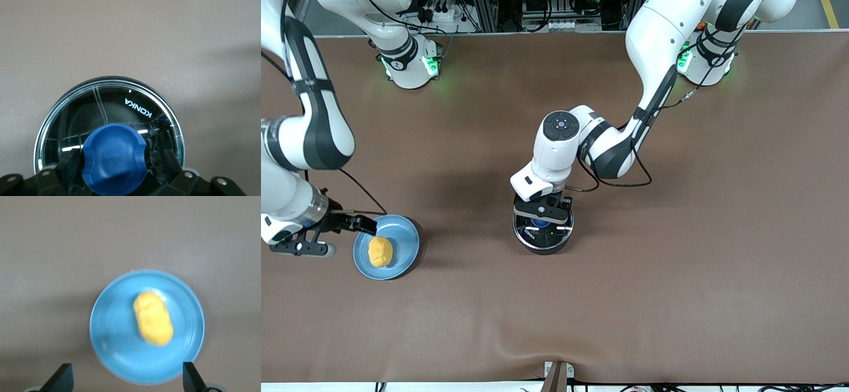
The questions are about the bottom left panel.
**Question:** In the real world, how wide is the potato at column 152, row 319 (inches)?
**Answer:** roughly 2.1in

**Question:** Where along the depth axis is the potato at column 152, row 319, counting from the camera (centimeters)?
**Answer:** roughly 29.8cm

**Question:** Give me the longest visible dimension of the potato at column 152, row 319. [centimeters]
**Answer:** roughly 9.0cm

